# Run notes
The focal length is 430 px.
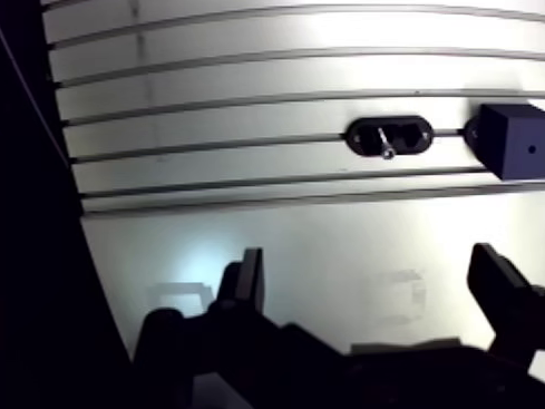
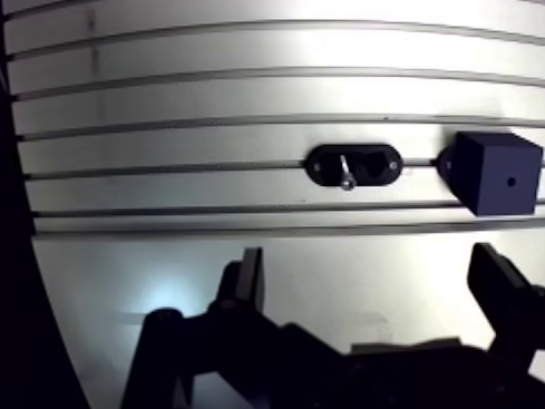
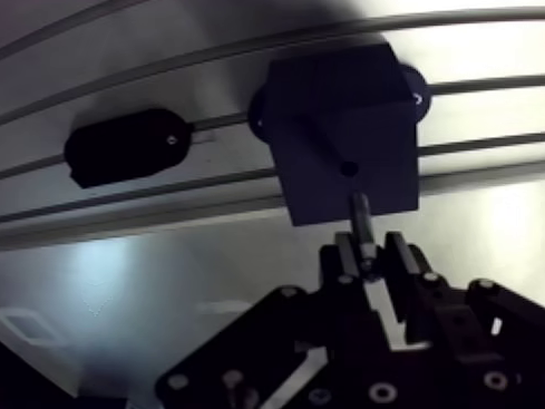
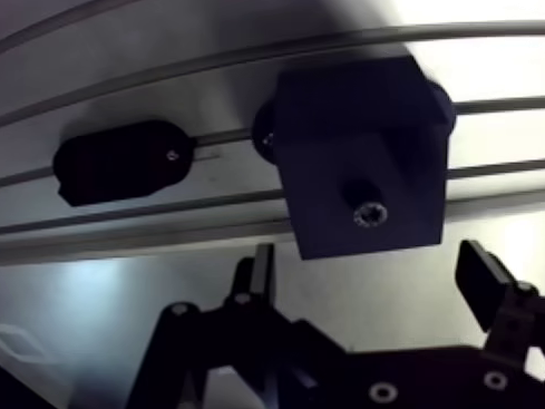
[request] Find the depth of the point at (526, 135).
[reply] Looks like 23.8 cm.
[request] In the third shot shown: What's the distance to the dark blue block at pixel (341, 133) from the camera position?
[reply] That's 20.5 cm.
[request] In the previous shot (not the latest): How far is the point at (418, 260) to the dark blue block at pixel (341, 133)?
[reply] I get 8.0 cm.
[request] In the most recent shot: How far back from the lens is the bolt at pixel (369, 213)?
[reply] I'd say 19.1 cm.
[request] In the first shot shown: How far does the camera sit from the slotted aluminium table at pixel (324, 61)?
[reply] Depth: 45.3 cm.
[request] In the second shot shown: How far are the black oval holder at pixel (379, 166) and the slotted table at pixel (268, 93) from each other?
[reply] ~13.9 cm
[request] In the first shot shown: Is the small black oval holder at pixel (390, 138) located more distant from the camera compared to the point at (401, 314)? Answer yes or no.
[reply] No
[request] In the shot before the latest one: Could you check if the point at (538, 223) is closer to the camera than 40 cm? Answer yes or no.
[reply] Yes
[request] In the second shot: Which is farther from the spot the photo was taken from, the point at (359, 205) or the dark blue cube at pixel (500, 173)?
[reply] That's the point at (359, 205).
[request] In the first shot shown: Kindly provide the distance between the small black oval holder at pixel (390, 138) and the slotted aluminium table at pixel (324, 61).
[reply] That's roughly 11.3 cm.
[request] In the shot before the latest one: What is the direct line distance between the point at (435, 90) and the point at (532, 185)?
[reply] ~11.9 cm
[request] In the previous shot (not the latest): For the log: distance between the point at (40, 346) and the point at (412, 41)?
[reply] I'd say 61.1 cm.
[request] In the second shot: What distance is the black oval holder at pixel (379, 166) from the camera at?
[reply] Somewhere near 43.7 cm.
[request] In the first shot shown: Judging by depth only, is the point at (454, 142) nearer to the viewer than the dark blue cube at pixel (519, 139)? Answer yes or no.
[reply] No
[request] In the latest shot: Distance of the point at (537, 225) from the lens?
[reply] Around 27.6 cm.
